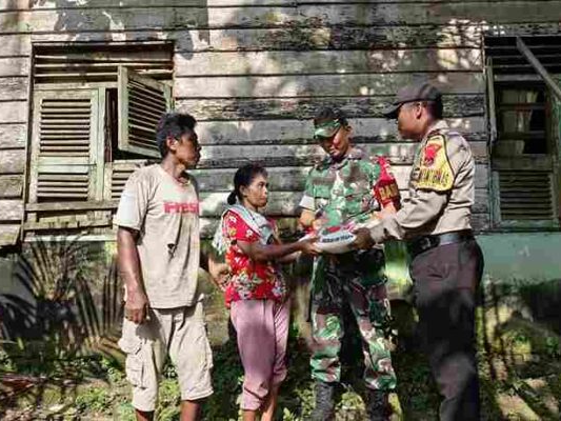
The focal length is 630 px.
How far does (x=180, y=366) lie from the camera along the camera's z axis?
336 cm

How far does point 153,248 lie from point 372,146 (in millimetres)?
2670

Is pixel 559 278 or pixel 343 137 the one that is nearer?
pixel 343 137

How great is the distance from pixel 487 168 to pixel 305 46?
192cm

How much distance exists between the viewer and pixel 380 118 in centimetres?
546

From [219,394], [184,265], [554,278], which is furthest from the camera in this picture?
[554,278]

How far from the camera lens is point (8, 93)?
18.5 ft

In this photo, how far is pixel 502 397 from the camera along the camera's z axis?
425cm

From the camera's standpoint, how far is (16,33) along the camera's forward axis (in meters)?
5.70

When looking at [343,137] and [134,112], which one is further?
[134,112]

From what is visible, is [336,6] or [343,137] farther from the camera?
[336,6]

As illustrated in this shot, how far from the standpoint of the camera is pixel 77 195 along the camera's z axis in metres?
5.61

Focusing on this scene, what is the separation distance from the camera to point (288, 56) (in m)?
5.55

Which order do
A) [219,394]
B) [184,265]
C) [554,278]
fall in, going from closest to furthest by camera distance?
[184,265], [219,394], [554,278]

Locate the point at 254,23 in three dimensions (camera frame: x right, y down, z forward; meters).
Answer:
(-0.23, -1.66, 5.59)

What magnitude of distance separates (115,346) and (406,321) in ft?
7.76

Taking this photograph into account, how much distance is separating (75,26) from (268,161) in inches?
83.4

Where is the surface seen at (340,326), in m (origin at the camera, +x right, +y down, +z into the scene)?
(0.36, 0.70, 3.76)

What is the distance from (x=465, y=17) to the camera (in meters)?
5.48

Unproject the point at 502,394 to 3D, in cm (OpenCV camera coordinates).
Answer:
(154, 127, 430)

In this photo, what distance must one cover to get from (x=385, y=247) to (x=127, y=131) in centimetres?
229

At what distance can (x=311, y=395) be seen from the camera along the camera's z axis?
4.31m

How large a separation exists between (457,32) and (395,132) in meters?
1.05
